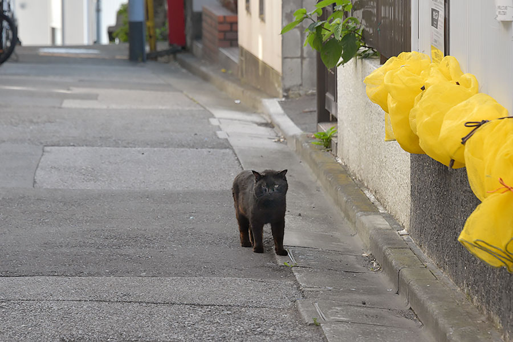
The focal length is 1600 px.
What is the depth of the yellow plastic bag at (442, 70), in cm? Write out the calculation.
Opposite edges: (429, 73), (463, 73)
Physical span: about 18.3 cm
Apparent span = 463 - 429 = 34 px
Distance = focal length * physical span / apparent span = 1600 * 18.3 / 34 = 861.2 cm
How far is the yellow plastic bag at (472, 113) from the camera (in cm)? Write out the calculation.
Opposite edges: (492, 97), (443, 154)
Physical span: about 32.8 cm
Apparent span = sqrt((492 - 443)^2 + (154 - 97)^2) = 75 px
Distance = focal length * physical span / apparent span = 1600 * 32.8 / 75 = 699.7 cm
